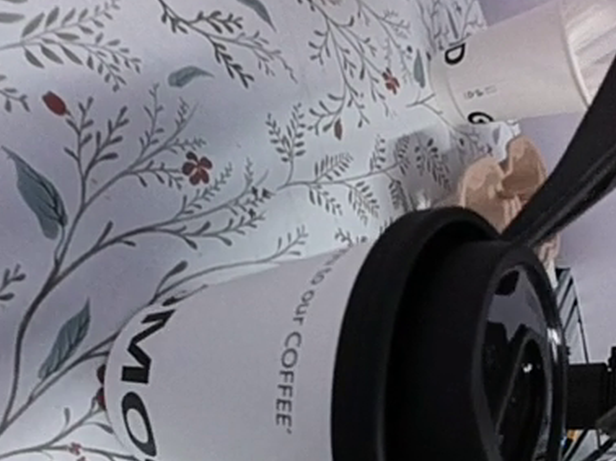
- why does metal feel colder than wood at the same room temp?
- Metal conducts heat away from your skin faster than wood does.
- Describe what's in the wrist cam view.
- A white paper cup with a black lid is in the foreground over a pale surface with a floral and leaf print, with another white cup and a peach-colored object toward the upper right.
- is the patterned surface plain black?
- No, it's a pale surface with a leaf and flower print.
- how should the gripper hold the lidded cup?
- Gently around the sides, kept upright
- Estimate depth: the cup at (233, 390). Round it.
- 11 centimeters
